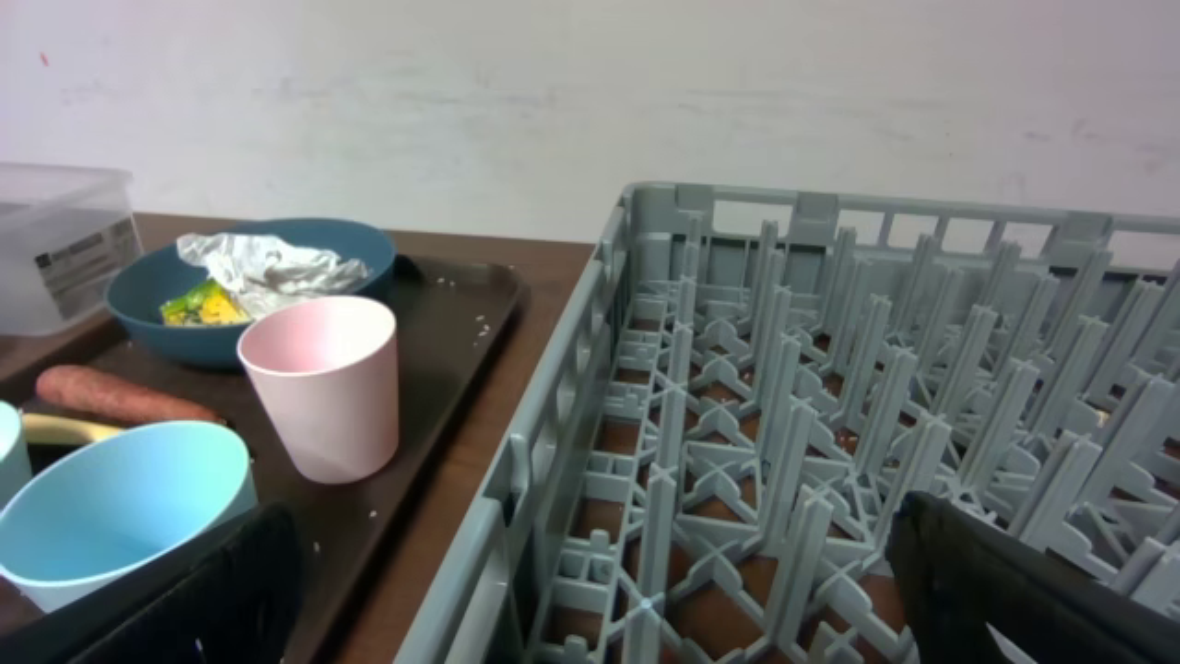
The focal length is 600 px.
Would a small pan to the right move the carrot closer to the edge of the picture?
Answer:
Yes
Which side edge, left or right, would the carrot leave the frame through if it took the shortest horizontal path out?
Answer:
Left
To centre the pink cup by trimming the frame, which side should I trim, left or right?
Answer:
Right
